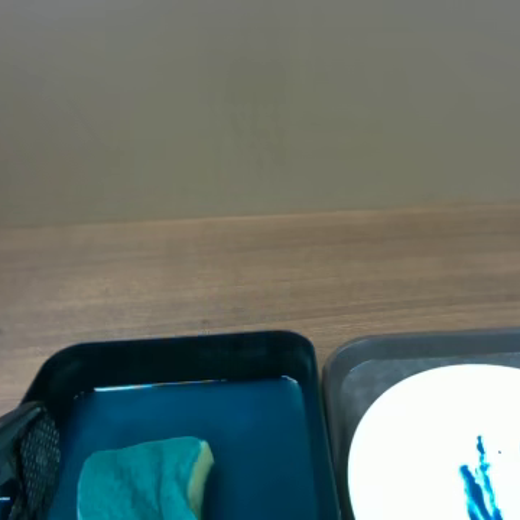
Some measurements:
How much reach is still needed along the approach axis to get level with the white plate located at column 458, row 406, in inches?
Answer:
6.3
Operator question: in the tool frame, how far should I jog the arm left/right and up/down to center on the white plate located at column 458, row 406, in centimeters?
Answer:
11.0 right, 14.6 down
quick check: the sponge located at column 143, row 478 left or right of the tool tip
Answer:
left
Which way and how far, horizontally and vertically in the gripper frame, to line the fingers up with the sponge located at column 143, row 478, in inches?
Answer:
3.0 left, 5.4 down
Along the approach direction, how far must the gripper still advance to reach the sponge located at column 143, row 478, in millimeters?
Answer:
99
